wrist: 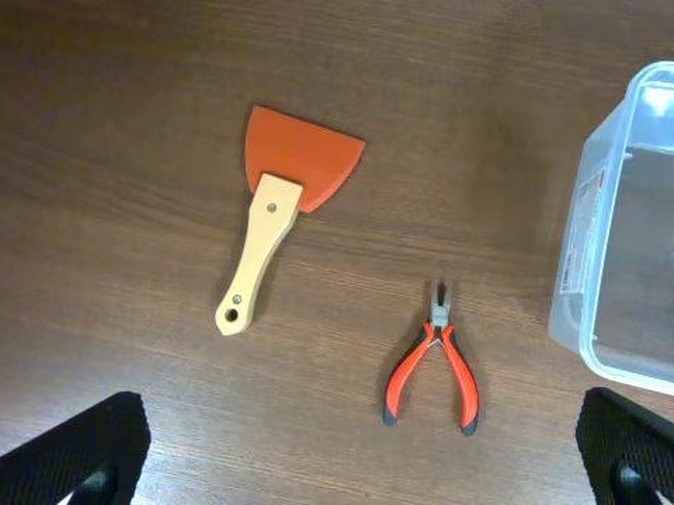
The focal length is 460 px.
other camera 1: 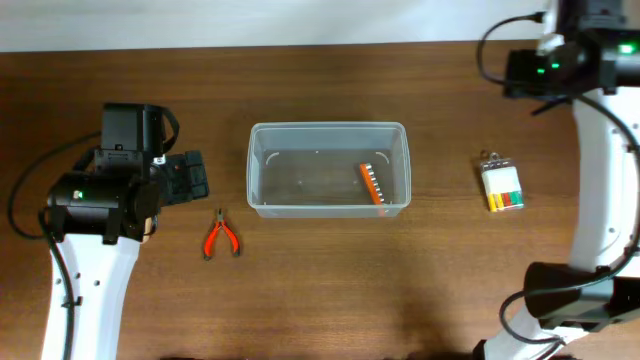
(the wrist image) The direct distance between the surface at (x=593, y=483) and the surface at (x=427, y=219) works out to twenty-eight centimetres.
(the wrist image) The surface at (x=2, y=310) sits forty centimetres from the camera.
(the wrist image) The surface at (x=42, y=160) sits forty-one centimetres from the camera.
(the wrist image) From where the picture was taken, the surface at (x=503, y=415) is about thirty-four centimetres away.
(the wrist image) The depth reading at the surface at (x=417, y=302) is thirty-five centimetres.
